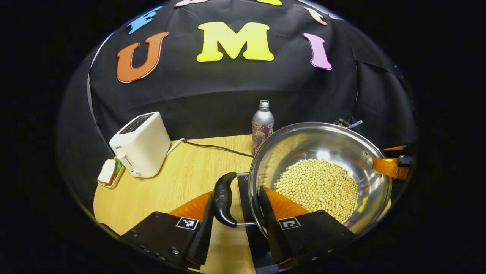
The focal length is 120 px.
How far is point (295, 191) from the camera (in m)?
0.16
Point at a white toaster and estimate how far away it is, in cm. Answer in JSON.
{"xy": [141, 143], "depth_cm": 22.9}
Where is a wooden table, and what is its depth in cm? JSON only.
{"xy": [182, 179], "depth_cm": 27.0}
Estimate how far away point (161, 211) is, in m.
0.18
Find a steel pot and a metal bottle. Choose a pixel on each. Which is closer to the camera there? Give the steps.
Steel pot: pixel (326, 142), depth ~ 19.2 cm
Metal bottle: pixel (262, 127), depth ~ 30.5 cm
Compare the depths: 19.2 < 30.5
Answer: steel pot
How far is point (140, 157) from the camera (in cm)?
22.5
